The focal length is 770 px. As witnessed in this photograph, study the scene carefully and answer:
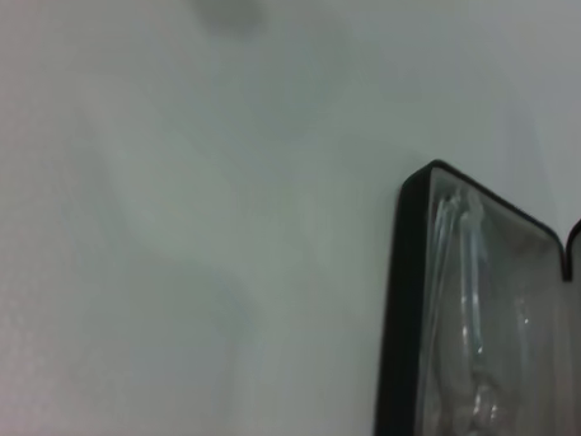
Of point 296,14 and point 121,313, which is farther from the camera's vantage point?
point 296,14

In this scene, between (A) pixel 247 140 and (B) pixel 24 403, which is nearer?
(B) pixel 24 403

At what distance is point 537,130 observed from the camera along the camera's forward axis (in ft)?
1.044

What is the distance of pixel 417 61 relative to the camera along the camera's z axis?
285mm

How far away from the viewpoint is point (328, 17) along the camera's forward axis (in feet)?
0.863

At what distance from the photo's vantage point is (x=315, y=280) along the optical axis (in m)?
0.215

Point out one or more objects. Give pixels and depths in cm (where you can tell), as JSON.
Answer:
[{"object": "glasses", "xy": [471, 374]}, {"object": "open case", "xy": [401, 351], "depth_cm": 21.6}]

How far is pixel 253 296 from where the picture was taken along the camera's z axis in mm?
200

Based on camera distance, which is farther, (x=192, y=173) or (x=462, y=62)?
(x=462, y=62)

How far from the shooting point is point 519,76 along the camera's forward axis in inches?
12.85

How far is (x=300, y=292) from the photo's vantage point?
210 mm

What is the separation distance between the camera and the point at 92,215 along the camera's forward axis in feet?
0.592

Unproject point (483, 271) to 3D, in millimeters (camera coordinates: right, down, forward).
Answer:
(60, 17, 238)

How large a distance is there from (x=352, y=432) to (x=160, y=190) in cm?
8.1

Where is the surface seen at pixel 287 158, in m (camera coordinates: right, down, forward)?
(-0.001, -0.018, 0.226)

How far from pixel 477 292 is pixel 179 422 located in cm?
10.3

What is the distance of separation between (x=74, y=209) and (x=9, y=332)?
0.033m

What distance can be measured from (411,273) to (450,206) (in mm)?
28
